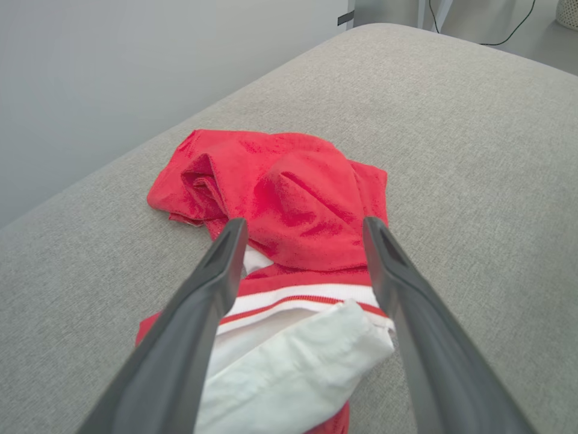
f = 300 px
farther object (pixel [324, 88] | pixel [439, 320]): Pixel [324, 88].
sensor-to-pixel [407, 289] distance: 7.5 centimeters.
which nearer pixel [487, 232] or pixel [333, 55]: Pixel [487, 232].
sensor-to-pixel [244, 143] distance: 22.8 centimeters.
pixel [155, 272] depth value: 22.6 centimeters.
distance from pixel [324, 88] to pixel [244, 143]: 20.5 centimeters.
dist pixel [487, 232] to pixel [439, 320]: 21.5 centimeters.
